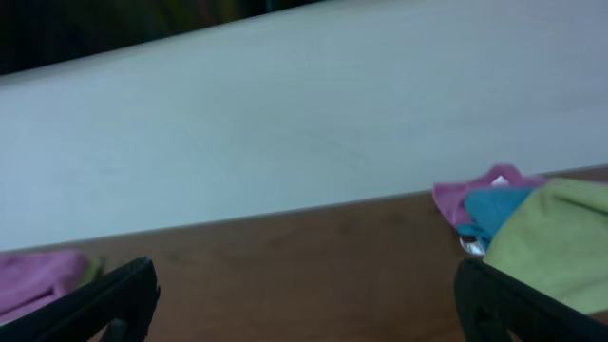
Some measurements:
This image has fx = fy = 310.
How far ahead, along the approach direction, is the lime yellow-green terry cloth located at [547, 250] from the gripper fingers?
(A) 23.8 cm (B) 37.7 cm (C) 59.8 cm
(A)
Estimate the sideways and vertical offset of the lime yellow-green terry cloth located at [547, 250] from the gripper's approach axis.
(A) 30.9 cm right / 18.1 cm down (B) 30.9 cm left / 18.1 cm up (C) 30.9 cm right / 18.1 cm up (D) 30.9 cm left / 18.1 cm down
(A)
